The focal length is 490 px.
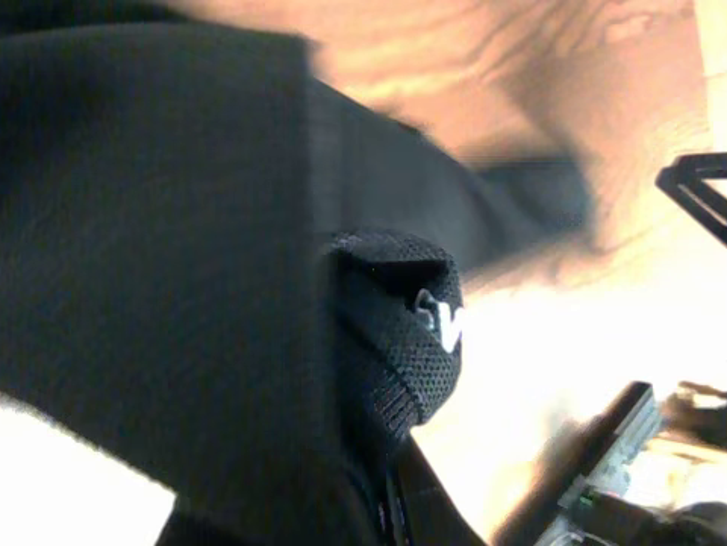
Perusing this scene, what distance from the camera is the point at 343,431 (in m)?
0.09

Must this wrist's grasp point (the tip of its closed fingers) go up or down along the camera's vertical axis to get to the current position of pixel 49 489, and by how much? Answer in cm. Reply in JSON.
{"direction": "down", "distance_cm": 6.9}

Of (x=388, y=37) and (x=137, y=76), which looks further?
(x=388, y=37)

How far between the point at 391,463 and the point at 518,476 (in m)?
0.43

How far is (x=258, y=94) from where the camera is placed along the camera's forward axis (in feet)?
0.91

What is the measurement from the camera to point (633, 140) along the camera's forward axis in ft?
1.91

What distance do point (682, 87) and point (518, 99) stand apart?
1.251 feet

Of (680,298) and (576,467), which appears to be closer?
(576,467)

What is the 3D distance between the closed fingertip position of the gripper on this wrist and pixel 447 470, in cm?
33.0

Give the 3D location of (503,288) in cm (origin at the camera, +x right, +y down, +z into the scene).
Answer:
(12.4, 1.4, 43.5)

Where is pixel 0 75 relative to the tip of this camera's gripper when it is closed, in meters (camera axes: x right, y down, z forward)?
(-0.157, -0.120, 0.117)

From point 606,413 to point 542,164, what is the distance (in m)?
0.29

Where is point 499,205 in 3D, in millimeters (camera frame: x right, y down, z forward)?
(119, -59, 430)

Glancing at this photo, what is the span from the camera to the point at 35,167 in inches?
8.07

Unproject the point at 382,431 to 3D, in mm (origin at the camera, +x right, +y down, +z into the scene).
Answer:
(3, 28, 88)

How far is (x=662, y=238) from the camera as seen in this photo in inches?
24.84

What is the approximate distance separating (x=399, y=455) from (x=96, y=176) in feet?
0.60

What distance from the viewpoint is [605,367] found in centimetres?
54.4

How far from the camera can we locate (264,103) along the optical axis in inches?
10.95

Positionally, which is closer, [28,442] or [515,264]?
[28,442]

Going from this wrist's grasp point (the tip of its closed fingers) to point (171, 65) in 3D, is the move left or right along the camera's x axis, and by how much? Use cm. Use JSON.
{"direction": "left", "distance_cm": 9.7}

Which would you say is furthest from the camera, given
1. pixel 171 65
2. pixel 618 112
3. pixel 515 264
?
pixel 618 112

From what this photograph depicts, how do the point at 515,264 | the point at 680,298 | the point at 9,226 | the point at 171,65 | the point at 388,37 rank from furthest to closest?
the point at 680,298
the point at 515,264
the point at 388,37
the point at 171,65
the point at 9,226

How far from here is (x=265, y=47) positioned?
0.970 ft

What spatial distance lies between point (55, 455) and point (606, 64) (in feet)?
2.01

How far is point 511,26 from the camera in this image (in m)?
0.44

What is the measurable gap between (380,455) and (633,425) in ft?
1.82
